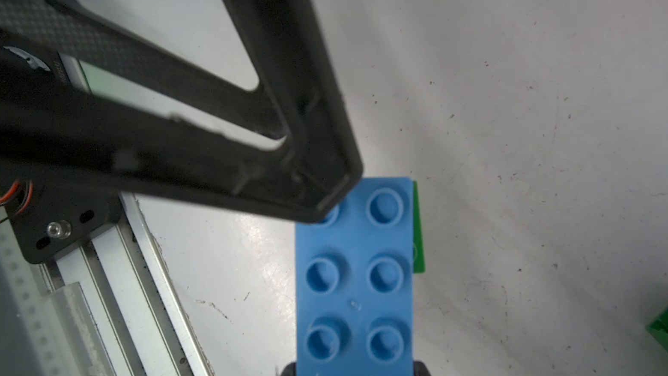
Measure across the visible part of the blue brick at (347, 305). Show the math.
Real size: about 3.1 cm
Edges: (296, 305), (412, 305)
Apparent size = 412 - 296 = 116 px
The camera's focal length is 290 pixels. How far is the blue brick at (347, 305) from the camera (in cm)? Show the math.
Depth = focal length * real size / apparent size = 290 * 3.1 / 116 = 7.8 cm
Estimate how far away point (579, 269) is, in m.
0.170
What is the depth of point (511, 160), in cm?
17.7
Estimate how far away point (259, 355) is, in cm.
18.3
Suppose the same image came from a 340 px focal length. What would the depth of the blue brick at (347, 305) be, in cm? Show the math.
Depth = focal length * real size / apparent size = 340 * 3.1 / 116 = 9.1 cm
